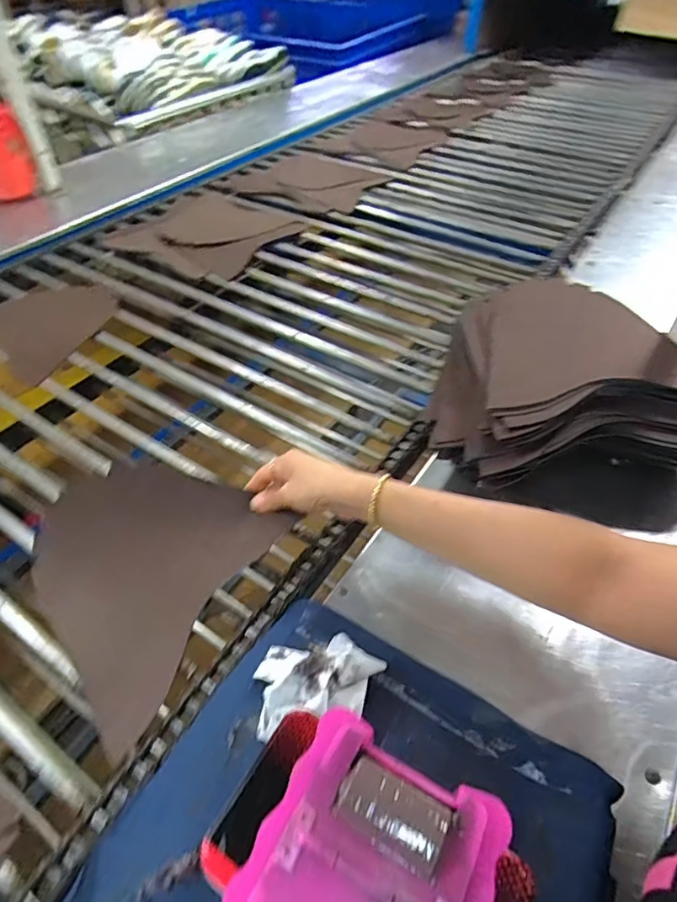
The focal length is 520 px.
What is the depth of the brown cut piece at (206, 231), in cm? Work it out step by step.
Edges: (105, 245), (307, 225)
Physical span ≈ 41.4 cm
Span in the image = √((307 − 105)² + (245 − 225)²) = 203 px
Distance from the camera = focal length × physical span ÷ span in the image = 520 × 41.4 ÷ 203 = 106.0 cm
